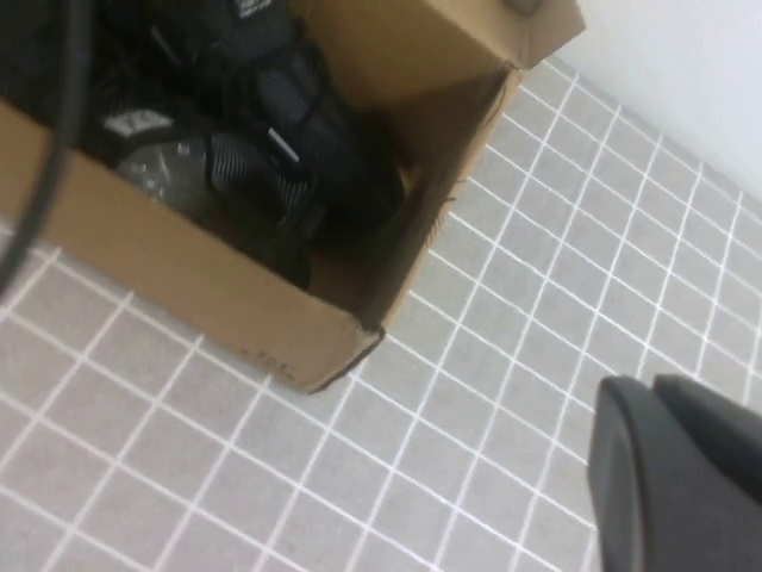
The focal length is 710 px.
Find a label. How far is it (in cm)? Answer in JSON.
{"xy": [136, 122], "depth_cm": 36.2}
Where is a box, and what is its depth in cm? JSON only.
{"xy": [432, 66], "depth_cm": 46.9}
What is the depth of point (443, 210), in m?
0.380
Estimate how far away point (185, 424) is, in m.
0.419
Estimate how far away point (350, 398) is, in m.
0.462
